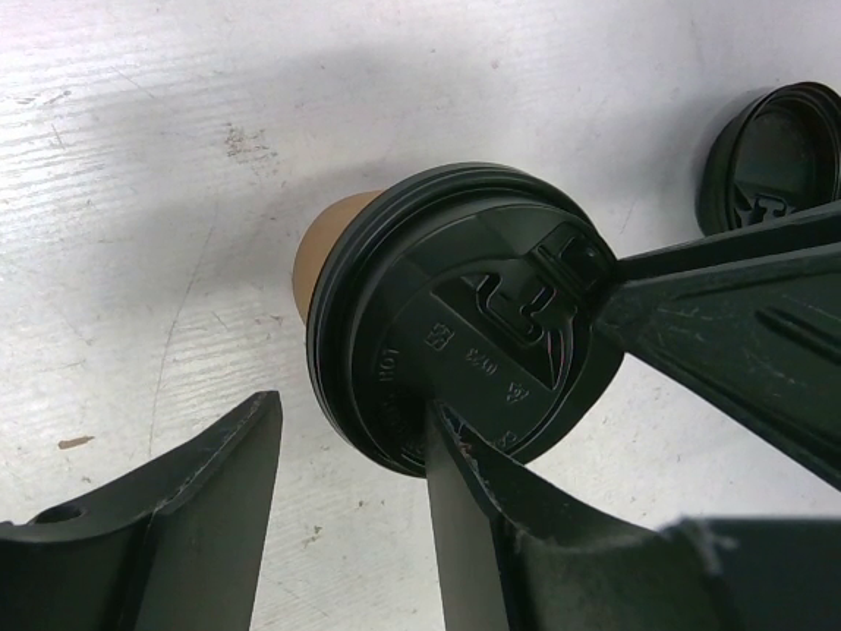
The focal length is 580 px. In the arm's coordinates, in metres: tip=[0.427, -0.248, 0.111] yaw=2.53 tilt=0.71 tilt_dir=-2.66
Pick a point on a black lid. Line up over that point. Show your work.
Black lid: pixel (774, 160)
Where the gripper would land: (349, 409)
Gap right in the picture: about 0.255 m
Gap up in the picture: about 0.070 m
Picture right, in the arm's axes = (cos(yaw), sin(yaw)) = (cos(2.53), sin(2.53)) = (-0.819, 0.574)
Picture up, in the arm's axes = (-sin(yaw), cos(yaw)) = (-0.574, -0.819)
Move = gap right * picture right + gap up * picture up = 0.255 * (-0.819, 0.574) + 0.070 * (-0.574, -0.819) = (-0.249, 0.089) m
New position = tip + move = (0.427, -0.248) + (-0.249, 0.089) = (0.178, -0.159) m
Distance to move = sqrt((-0.249)^2 + 0.089^2) = 0.264 m
Lined up to begin with (within 0.02 m)? 0.264 >= 0.02, so no
